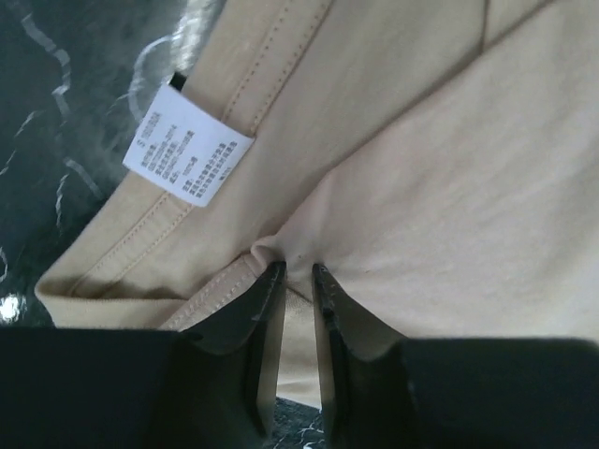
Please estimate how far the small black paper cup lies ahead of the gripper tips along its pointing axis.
no small black paper cup visible
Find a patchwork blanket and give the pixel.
not found
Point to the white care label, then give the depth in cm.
x=187, y=154, 11.7 cm
